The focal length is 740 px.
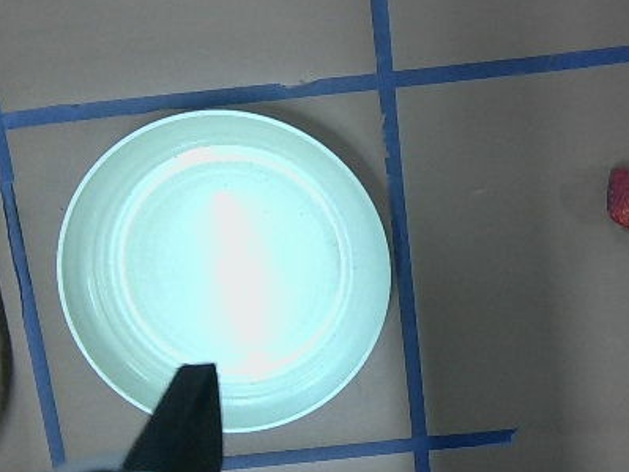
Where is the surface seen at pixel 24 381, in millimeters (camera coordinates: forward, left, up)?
(500, 186, -93)

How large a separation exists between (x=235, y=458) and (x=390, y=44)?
0.286 meters

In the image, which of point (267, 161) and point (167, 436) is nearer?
point (167, 436)

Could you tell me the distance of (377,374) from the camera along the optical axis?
479 millimetres

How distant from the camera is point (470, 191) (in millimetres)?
447

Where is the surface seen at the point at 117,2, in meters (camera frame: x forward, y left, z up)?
(0.442, 0.115, 0.138)

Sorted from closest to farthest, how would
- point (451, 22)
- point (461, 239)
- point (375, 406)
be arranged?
1. point (451, 22)
2. point (461, 239)
3. point (375, 406)

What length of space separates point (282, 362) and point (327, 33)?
20.5cm

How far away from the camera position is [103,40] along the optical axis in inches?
17.61

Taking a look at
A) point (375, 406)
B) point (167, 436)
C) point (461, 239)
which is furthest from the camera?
point (375, 406)

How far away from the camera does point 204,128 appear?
437 millimetres

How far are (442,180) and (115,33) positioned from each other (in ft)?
0.701

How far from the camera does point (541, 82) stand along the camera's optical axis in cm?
42.9

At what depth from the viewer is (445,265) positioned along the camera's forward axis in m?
0.459

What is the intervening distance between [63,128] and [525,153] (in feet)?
0.922

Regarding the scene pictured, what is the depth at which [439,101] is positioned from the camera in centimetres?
43.7

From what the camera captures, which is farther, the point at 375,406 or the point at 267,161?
the point at 375,406

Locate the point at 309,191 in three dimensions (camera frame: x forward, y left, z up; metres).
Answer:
(0.445, 0.003, 0.027)

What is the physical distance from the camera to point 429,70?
43.3 cm

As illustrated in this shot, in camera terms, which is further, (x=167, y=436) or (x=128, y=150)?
(x=128, y=150)

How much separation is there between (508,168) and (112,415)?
30.1 centimetres

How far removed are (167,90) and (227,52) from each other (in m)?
0.043

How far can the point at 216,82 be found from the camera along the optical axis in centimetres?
44.7
